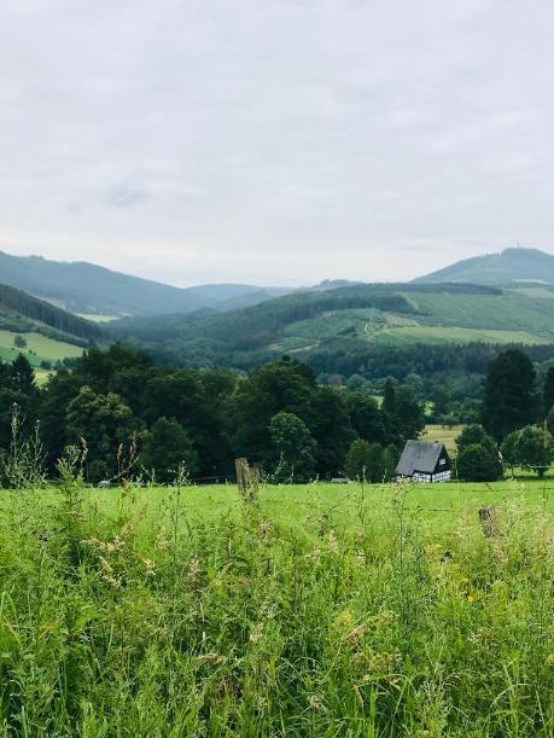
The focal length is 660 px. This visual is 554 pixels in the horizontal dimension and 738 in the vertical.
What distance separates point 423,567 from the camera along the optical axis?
5.57 meters

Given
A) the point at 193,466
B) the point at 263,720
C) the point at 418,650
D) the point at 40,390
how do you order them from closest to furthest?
the point at 263,720 → the point at 418,650 → the point at 193,466 → the point at 40,390

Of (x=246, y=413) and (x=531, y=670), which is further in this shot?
(x=246, y=413)

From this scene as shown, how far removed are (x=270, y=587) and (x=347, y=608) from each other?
2.48 feet

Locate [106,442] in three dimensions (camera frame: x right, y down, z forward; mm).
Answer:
(-12763, 5652, 50276)

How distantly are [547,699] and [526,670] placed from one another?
0.70 feet

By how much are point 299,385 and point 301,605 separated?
56.9 metres

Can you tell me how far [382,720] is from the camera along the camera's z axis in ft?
13.2

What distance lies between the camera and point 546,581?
19.2 feet

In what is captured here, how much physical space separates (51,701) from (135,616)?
3.11 feet

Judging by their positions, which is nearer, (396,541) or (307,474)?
(396,541)

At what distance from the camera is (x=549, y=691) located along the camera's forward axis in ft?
14.1

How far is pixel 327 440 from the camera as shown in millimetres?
63186

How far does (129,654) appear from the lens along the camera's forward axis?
428 centimetres

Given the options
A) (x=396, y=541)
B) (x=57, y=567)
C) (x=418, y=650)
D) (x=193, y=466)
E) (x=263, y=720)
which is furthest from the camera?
(x=193, y=466)

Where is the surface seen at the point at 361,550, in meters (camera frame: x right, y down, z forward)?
(0.89, 1.91, 6.86)

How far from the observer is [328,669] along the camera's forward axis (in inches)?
164

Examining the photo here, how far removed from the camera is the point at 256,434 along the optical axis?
6037 centimetres

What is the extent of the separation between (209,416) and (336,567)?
183ft

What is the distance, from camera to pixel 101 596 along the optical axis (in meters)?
5.11

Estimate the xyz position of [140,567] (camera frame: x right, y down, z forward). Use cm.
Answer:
(-114, 167, 554)

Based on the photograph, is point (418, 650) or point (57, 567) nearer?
point (418, 650)

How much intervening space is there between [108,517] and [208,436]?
2158 inches
